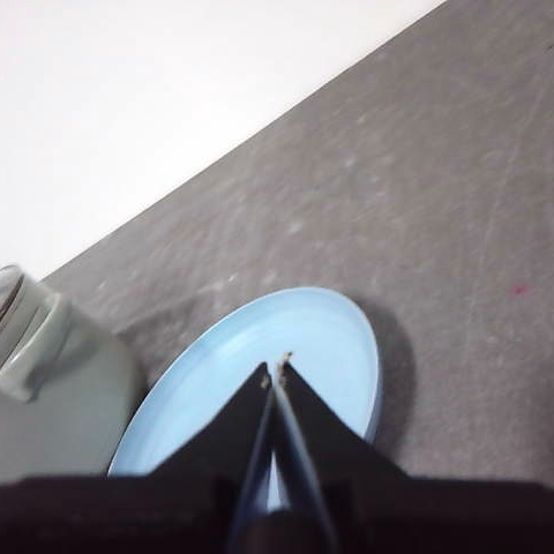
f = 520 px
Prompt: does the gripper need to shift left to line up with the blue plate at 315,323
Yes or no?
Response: No

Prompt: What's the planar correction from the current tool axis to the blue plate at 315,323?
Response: Move the gripper 1.1 in to the right and 3.2 in down.

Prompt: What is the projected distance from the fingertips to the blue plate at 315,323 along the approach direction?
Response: 7.6 in in the pointing direction.

